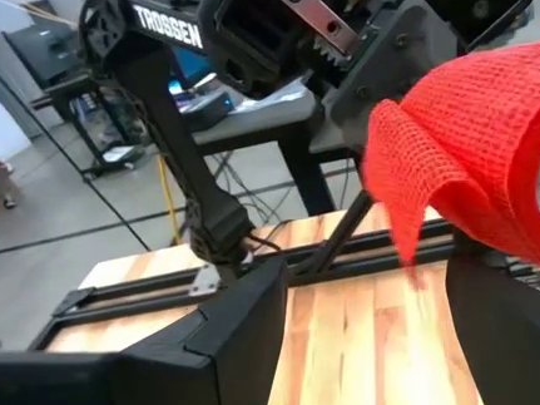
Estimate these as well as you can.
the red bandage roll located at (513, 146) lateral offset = right: 3 centimetres
